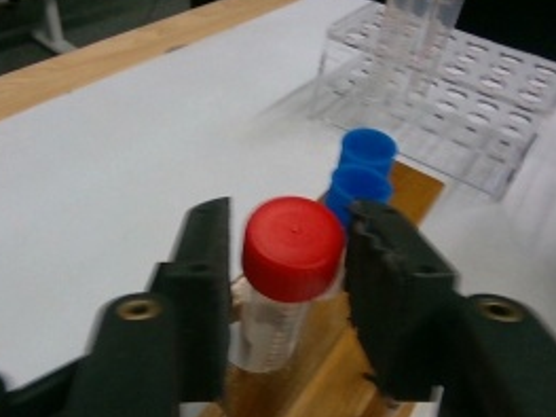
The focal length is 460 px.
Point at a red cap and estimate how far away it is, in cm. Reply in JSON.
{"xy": [292, 233], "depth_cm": 8.5}
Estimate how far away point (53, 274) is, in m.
0.242
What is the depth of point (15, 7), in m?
1.954
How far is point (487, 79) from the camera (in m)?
0.297
